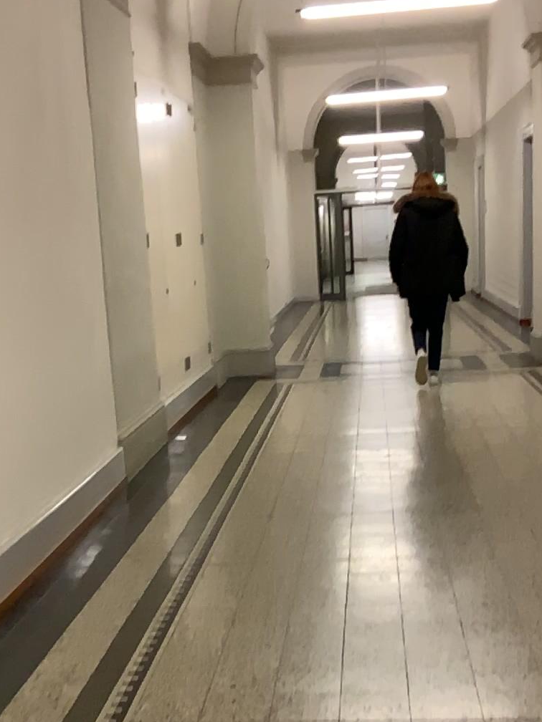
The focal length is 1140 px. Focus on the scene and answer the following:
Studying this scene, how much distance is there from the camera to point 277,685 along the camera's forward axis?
338 cm

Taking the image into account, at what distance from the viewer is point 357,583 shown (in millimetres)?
4331

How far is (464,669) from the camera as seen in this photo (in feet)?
11.3

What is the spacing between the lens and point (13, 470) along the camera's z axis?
4650 millimetres

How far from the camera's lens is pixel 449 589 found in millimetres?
4257
